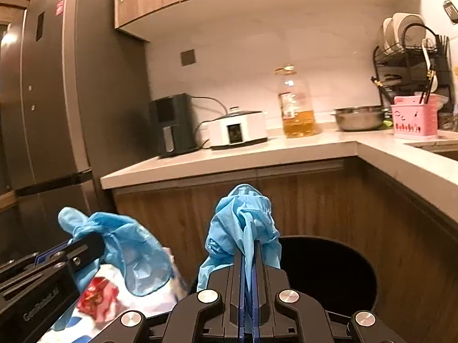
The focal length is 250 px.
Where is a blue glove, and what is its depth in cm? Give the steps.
Location: (242, 220)
Edge pixels: (208, 234), (280, 249)
Span in the image = √((280 - 208)² + (249 - 234)²) = 74 px
Physical span ≈ 4.2 cm
Depth = focal length · physical span / span in the image = 250 · 4.2 / 74 = 14.2 cm
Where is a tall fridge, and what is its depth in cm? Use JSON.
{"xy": [74, 87], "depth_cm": 73.2}
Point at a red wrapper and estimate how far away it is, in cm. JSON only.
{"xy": [99, 301], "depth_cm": 31.0}
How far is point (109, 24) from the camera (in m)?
0.881
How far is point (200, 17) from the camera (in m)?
1.078
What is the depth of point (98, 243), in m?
0.148
